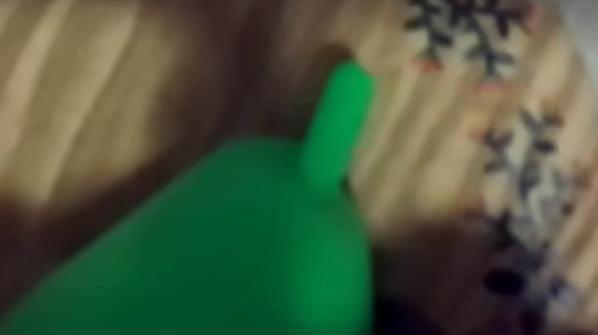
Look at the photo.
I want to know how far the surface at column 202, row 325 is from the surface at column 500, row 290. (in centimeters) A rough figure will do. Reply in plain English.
The straight-line distance between the surface at column 202, row 325 and the surface at column 500, row 290 is 7 centimeters.
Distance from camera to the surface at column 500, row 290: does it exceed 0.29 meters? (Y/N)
N
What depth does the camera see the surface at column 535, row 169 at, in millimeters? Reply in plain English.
Measured from the camera, the surface at column 535, row 169 is 146 millimeters away.
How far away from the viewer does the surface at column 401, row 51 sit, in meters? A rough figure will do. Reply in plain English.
The surface at column 401, row 51 has a depth from the camera of 0.14 meters.
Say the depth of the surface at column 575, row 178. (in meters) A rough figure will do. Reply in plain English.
From the viewpoint of this photo, the surface at column 575, row 178 is 0.15 meters away.
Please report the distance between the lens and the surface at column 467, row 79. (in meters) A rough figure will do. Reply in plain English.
The camera is separated from the surface at column 467, row 79 by 0.14 meters.
